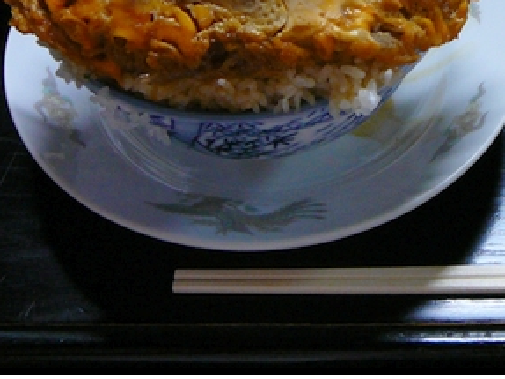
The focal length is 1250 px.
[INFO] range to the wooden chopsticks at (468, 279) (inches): 19.2
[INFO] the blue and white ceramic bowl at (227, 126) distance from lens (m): 0.460
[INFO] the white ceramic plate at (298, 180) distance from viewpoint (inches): 19.7
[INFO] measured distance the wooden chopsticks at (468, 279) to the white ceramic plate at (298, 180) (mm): 78
